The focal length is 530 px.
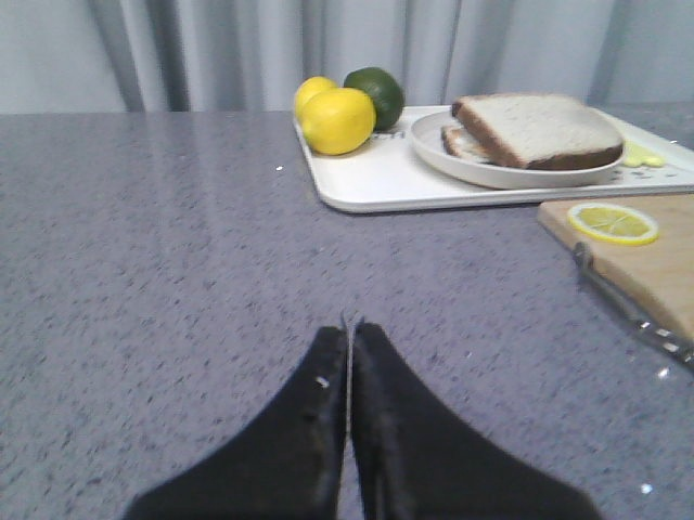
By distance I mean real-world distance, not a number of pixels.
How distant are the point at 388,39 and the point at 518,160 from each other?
0.310 meters

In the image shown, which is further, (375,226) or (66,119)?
(66,119)

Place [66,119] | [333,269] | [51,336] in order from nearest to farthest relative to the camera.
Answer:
[51,336] < [333,269] < [66,119]

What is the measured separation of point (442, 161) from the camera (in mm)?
456

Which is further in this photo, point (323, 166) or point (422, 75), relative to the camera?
point (422, 75)

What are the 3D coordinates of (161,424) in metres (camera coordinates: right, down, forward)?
(-0.081, 0.082, 0.233)

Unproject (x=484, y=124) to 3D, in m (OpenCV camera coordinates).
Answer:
(0.117, -0.097, 0.460)

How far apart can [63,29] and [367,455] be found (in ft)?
2.137

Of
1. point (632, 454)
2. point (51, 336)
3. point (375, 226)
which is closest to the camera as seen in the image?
point (632, 454)

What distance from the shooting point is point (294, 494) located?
0.061 metres

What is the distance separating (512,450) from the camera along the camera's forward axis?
224 mm

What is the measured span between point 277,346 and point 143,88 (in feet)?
1.614

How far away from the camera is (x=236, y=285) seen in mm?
326

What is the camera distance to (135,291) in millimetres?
319

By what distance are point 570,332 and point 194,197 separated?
0.987ft

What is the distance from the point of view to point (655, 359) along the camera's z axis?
0.902 ft

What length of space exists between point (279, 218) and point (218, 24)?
1.176 feet

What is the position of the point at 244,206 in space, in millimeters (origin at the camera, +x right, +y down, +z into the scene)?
(-83, -24, 427)

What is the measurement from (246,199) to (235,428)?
0.238m

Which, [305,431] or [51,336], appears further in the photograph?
[51,336]

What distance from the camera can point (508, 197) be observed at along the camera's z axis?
427 millimetres

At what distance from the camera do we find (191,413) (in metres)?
0.238

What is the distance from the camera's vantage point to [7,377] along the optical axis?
0.255 m
